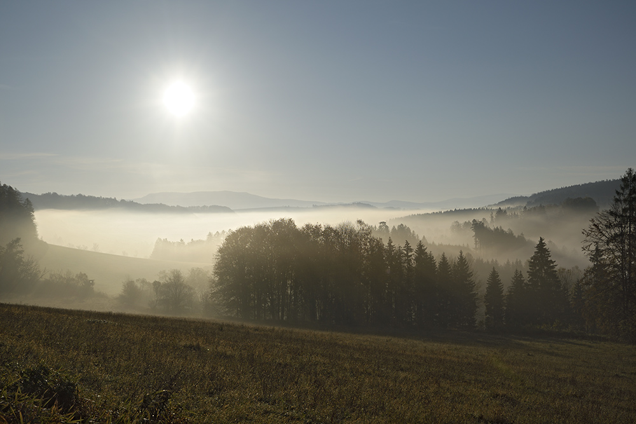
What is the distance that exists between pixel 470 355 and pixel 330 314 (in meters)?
35.8

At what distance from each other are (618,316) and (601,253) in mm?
6455

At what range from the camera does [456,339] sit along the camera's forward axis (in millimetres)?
43969

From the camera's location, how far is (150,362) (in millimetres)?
11727

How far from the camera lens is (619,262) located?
3650 cm

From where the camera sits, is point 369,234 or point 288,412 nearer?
point 288,412

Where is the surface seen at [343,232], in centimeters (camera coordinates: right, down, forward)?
(449, 355, 6222)

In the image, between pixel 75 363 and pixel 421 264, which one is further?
pixel 421 264

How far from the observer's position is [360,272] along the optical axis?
60500 mm

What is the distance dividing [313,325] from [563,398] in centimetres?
3773

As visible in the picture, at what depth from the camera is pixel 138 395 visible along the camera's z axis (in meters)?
8.46

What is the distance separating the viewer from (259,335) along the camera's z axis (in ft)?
81.4

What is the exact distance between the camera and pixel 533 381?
18.8 m

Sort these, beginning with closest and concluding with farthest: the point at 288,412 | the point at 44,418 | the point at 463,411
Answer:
the point at 44,418 → the point at 288,412 → the point at 463,411

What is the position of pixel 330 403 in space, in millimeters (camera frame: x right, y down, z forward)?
(371, 5720, 10664)

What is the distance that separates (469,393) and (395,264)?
50996mm

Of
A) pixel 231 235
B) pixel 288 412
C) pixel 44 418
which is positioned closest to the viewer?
pixel 44 418

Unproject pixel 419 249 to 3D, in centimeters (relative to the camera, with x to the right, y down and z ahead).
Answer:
(1999, 739, 7031)

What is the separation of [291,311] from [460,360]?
43.2m

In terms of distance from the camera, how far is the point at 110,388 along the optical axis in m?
8.77

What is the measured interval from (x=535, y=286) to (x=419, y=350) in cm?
5659

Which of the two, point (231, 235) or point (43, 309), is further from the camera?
point (231, 235)

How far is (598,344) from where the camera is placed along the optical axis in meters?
42.4
